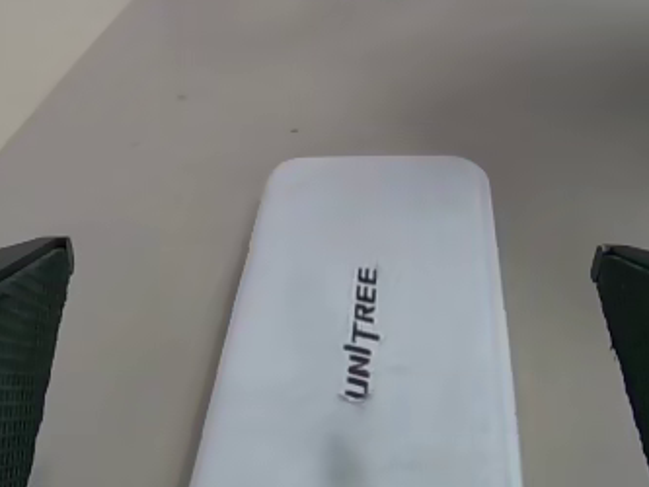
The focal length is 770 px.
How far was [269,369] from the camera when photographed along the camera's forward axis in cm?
22.3

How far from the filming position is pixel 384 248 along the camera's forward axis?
10.13 inches

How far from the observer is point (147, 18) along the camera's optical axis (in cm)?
46.8

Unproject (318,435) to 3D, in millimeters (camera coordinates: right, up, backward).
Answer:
(-2, -50, -204)

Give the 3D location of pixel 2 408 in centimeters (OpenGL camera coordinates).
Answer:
(-3.3, -1.7, -7.6)

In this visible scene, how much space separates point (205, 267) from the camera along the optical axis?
286 millimetres

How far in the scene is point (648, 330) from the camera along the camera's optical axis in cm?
9.3

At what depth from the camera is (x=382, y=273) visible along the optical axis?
0.814 ft

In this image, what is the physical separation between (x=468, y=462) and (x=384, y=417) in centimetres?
2.4

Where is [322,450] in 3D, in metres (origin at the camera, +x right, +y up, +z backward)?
(-0.001, -0.053, -0.200)

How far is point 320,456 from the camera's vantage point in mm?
198

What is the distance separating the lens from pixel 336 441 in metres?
0.202

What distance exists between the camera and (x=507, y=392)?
8.38 inches
